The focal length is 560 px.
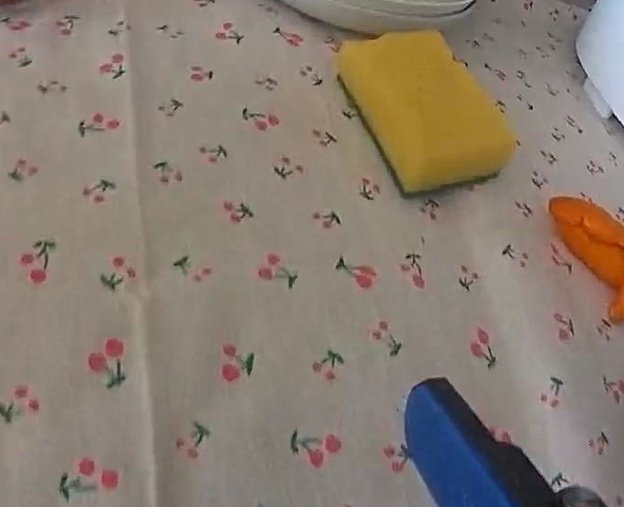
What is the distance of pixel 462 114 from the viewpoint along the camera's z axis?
0.851 feet

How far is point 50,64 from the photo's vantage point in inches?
9.42

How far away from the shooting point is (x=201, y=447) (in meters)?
0.171

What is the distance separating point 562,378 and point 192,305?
0.159 meters

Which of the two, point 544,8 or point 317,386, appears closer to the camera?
point 317,386

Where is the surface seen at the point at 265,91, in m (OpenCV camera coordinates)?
(-0.021, -0.081, 0.274)

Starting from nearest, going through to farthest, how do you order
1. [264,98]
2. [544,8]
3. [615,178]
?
[264,98], [615,178], [544,8]

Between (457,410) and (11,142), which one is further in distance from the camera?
(11,142)

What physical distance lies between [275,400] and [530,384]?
11.4cm

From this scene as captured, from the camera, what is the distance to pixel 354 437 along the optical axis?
191mm

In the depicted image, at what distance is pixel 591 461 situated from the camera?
0.204 meters

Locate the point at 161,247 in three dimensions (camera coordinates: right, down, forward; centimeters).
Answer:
(-5.6, -0.2, 20.5)

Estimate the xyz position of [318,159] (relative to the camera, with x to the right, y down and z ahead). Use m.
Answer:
(0.004, -0.043, 0.258)

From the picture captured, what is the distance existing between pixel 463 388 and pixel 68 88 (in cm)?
21.7

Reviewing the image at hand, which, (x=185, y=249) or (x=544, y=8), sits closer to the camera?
(x=185, y=249)

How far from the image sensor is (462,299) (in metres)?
0.243

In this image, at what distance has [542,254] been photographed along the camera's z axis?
26.3cm

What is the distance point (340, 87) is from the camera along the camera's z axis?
294 mm

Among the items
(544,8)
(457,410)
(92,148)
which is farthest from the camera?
(544,8)

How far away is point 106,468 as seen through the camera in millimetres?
156

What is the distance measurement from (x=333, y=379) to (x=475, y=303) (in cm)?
8.2

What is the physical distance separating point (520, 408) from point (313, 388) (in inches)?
3.73
